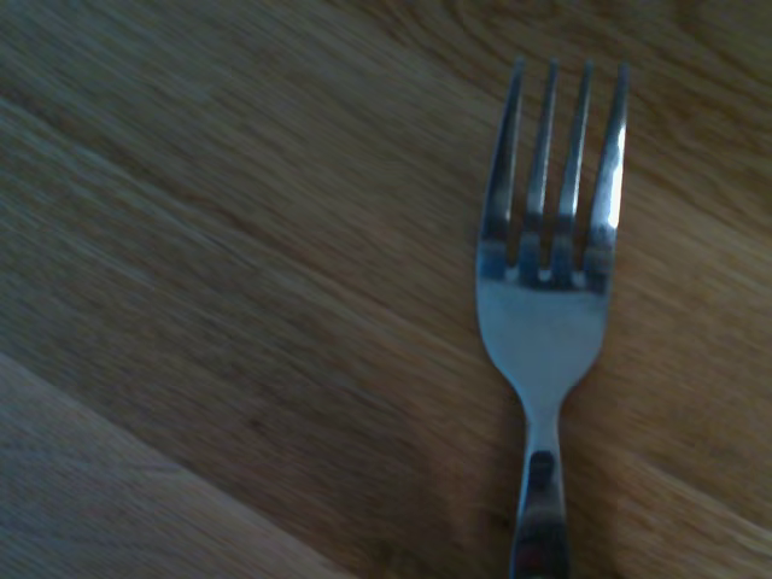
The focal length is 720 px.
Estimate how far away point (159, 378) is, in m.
0.151
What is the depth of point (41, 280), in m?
0.153
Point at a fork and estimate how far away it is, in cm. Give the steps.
Location: (543, 316)
Edge pixels: (478, 311), (606, 325)
Apparent span = sqrt((606 - 478)^2 + (325 - 311)^2) = 129 px
Physical span ≈ 2.6 cm
Distance = focal length * physical span / apparent span = 720 * 2.6 / 129 = 14.5 cm
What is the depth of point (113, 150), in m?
0.155
